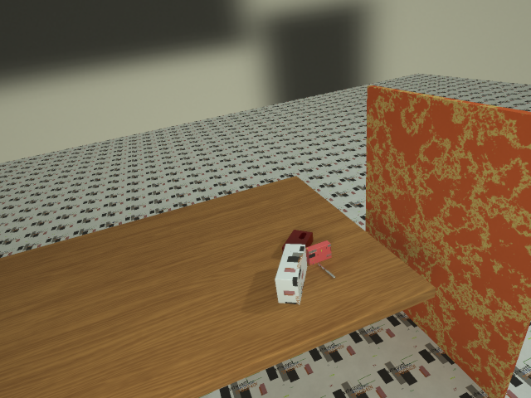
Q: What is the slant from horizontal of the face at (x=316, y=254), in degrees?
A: 90°.
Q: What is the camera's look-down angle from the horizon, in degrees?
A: 28°.
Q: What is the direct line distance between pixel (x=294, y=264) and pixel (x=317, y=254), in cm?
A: 10.6 cm.
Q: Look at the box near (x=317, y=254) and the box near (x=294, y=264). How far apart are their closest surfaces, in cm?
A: 0.8 cm.
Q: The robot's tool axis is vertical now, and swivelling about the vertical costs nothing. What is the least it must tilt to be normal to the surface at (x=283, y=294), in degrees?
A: 90°.
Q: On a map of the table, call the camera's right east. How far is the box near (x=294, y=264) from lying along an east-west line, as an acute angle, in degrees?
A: 76°.
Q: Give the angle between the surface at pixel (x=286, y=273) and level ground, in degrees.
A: 0°.
